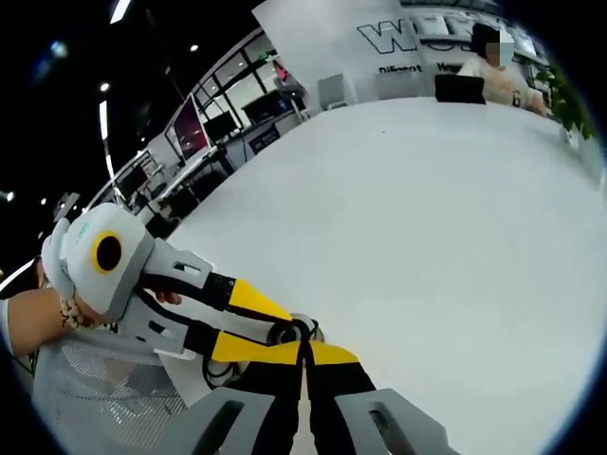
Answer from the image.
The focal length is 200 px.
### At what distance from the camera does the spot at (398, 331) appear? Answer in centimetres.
I'd say 12.3 centimetres.

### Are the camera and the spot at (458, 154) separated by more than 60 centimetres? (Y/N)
N

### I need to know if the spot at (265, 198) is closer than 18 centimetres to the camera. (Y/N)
N

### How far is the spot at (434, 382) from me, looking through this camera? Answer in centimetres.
Approximately 8.5 centimetres.

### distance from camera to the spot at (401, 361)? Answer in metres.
0.107 metres from the camera.

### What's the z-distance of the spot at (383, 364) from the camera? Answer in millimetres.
The spot at (383, 364) sits about 111 millimetres away.

